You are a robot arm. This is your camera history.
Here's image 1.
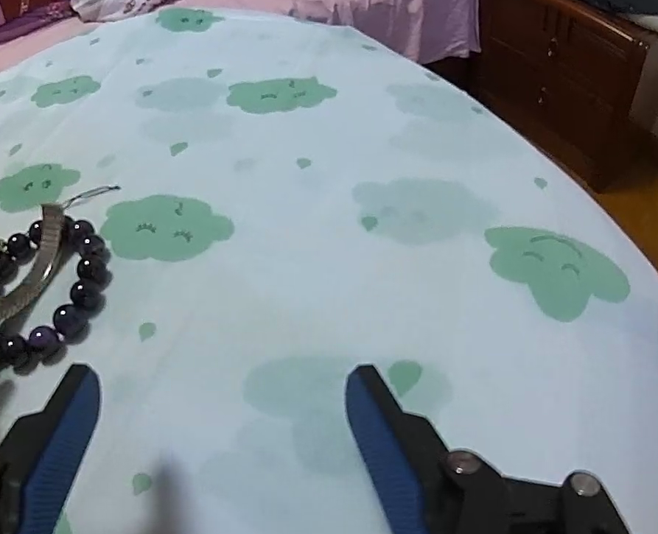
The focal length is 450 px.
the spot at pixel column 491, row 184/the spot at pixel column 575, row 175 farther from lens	spot at pixel column 575, row 175
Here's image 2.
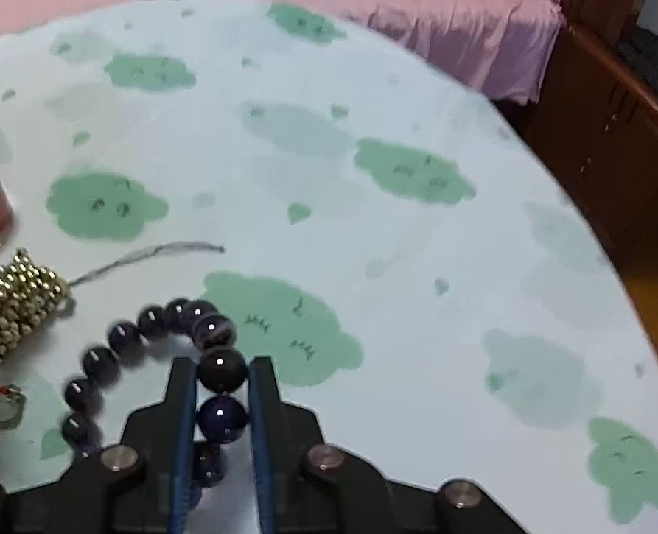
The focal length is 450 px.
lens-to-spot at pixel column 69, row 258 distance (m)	0.182
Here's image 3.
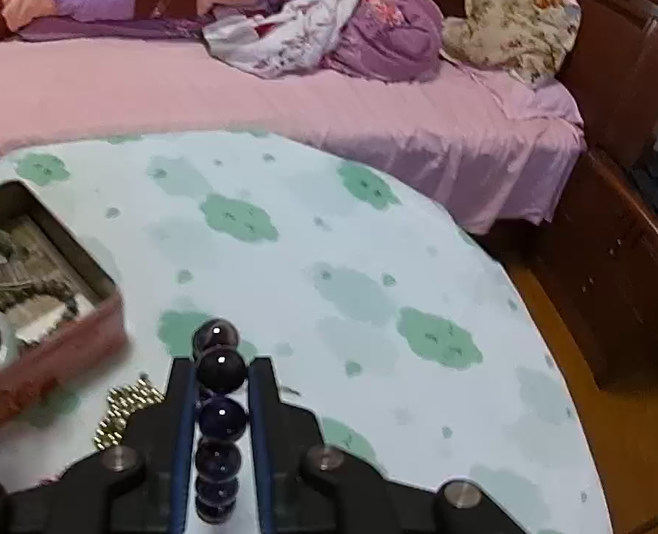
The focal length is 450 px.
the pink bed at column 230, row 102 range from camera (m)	0.827
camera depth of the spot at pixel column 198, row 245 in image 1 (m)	0.197
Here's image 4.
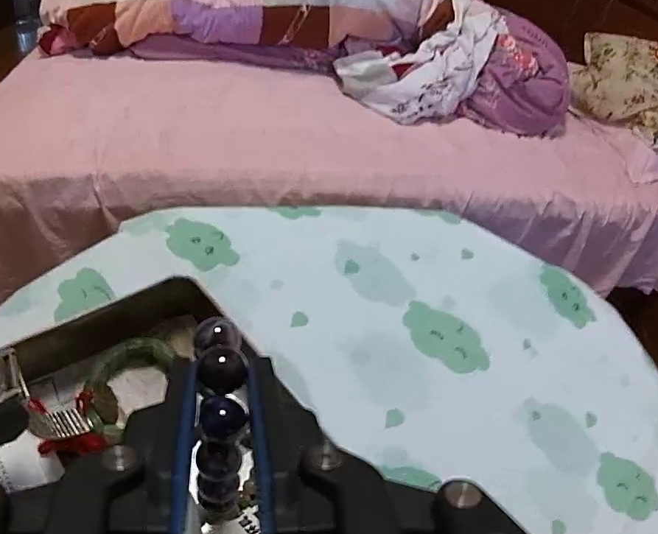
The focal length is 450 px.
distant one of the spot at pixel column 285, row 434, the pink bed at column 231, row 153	pink bed at column 231, row 153
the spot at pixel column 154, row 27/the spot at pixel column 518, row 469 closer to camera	spot at pixel column 518, row 469
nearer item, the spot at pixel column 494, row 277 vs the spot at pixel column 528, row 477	spot at pixel column 528, row 477
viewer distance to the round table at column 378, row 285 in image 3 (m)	0.348
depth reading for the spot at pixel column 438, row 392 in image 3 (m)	0.295
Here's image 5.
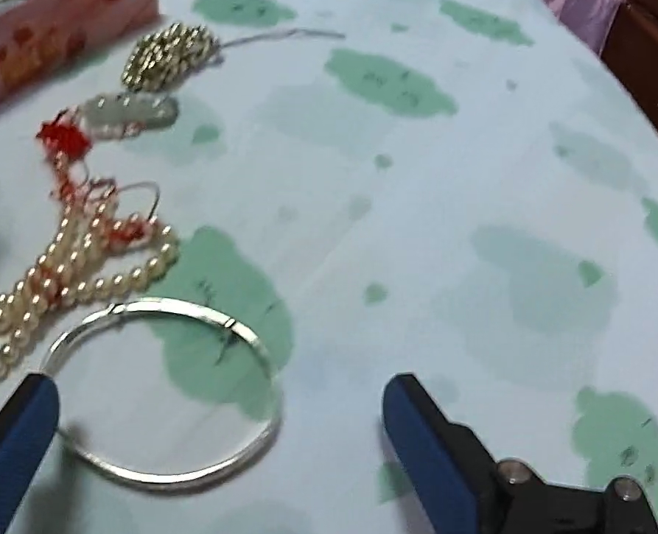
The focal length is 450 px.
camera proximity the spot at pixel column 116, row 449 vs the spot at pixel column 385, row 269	spot at pixel column 116, row 449
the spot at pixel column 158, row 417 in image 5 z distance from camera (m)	0.120
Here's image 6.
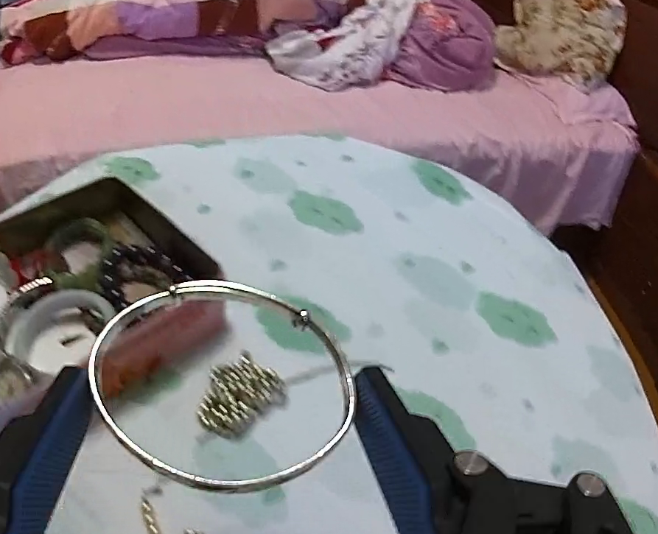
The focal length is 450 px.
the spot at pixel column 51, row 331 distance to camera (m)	0.260
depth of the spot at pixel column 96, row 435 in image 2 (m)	0.140
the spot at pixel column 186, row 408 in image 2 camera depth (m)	0.094
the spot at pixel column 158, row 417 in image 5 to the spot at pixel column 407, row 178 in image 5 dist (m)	0.131
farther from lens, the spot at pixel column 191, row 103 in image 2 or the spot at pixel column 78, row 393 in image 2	spot at pixel column 191, row 103 in image 2
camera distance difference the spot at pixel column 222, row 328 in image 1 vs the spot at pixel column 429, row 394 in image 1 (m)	0.023
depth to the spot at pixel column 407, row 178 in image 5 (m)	0.184
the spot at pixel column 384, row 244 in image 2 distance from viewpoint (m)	0.215
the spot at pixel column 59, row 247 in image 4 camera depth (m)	0.653
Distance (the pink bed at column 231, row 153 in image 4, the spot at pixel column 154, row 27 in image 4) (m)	0.519
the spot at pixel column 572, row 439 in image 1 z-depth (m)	0.130
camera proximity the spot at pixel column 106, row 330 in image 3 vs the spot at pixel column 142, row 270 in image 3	spot at pixel column 106, row 330 in image 3
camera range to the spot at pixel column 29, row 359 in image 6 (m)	0.240
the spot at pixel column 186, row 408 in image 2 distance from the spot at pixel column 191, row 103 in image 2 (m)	0.213
